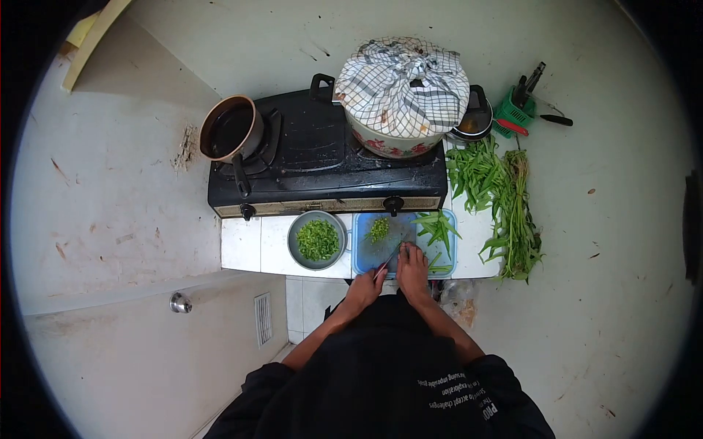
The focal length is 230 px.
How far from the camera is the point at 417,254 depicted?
0.567 m

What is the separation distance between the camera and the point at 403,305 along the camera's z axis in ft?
1.779

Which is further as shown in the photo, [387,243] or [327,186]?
[387,243]

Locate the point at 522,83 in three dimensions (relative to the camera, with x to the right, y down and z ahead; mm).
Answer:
(469, -407, 405)

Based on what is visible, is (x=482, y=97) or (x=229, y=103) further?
(x=229, y=103)

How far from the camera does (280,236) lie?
68.3cm

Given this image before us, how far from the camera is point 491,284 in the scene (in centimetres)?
84.2

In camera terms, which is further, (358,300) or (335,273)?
(335,273)

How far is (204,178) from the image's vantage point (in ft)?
1.945

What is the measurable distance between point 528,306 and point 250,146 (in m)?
0.965

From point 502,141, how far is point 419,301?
622 mm

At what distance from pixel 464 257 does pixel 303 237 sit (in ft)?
1.576

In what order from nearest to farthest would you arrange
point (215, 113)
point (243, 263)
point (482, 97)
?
1. point (482, 97)
2. point (215, 113)
3. point (243, 263)

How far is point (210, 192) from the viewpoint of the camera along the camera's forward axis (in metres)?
0.588

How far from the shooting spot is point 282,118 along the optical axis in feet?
1.862

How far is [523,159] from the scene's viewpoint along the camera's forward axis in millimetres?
575

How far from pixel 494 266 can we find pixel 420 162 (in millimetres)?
407

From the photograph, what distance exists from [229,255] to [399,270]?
57.1 cm

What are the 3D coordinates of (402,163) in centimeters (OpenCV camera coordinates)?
(11.6, -16.2, 54.6)

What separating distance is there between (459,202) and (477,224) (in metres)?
0.088

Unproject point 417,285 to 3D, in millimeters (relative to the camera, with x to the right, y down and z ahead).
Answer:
(151, 143, 538)

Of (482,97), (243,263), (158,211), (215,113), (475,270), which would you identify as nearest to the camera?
(482,97)

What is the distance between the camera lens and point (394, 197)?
566mm
